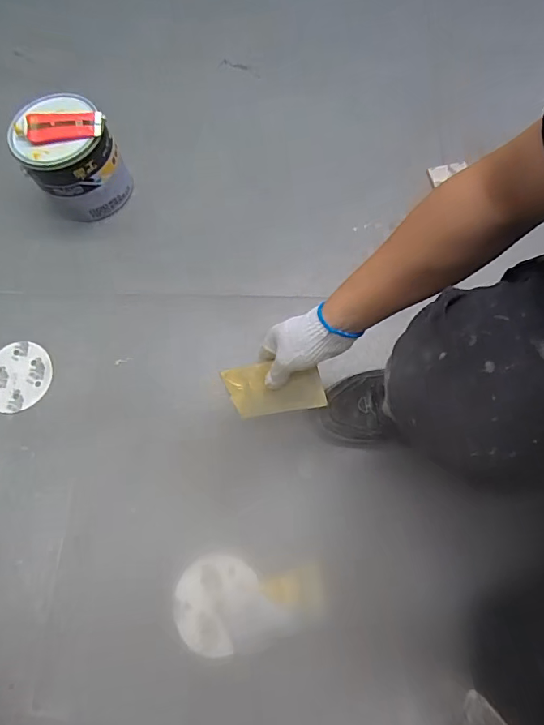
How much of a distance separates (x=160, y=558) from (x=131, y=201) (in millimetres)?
644

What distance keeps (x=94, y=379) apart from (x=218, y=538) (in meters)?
0.329

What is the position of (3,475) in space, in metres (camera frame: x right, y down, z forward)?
(-0.418, 0.169, 0.767)

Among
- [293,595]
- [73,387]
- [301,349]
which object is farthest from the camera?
[73,387]

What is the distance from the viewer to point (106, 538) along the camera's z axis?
0.720 m

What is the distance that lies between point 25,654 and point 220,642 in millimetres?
266

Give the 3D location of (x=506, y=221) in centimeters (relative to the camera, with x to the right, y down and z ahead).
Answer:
(21.2, -13.0, 41.1)

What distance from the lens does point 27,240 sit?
937mm

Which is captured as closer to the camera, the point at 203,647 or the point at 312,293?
the point at 203,647

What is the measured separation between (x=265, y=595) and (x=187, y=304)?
47.2 centimetres

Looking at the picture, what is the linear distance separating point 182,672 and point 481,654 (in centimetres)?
38.7

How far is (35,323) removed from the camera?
0.846m

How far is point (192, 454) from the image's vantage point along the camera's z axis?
75.2cm

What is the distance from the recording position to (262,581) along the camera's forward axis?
26.83 inches

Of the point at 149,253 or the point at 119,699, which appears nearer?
the point at 119,699

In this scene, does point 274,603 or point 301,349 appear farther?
point 274,603

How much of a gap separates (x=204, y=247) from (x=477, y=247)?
561 millimetres

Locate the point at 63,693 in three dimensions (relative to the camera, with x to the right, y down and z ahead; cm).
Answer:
(-27.7, 43.4, 68.5)

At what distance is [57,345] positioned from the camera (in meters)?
0.828

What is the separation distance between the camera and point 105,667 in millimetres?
692

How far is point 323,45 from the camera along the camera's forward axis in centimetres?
118.8

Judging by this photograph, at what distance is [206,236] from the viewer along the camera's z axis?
887mm

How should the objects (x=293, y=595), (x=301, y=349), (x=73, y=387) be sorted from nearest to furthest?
1. (x=301, y=349)
2. (x=293, y=595)
3. (x=73, y=387)
